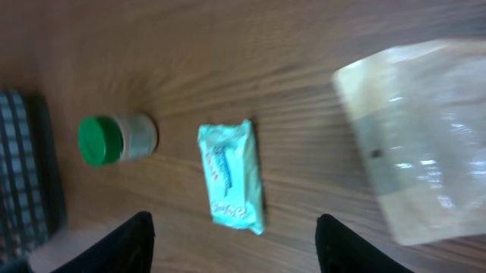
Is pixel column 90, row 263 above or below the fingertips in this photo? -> Below.
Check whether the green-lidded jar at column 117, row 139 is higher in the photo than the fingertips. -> Yes.
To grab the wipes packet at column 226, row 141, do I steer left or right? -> Left.
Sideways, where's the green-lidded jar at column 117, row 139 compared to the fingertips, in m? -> 0.159 m left.
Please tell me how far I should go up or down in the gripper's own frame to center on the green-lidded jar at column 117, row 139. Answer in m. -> 0.063 m down.
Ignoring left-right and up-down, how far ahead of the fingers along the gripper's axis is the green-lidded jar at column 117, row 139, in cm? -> 21.0 cm.
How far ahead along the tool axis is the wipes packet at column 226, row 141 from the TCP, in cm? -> 17.8 cm.
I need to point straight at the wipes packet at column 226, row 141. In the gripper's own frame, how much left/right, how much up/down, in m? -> 0.017 m left; 0.050 m down.
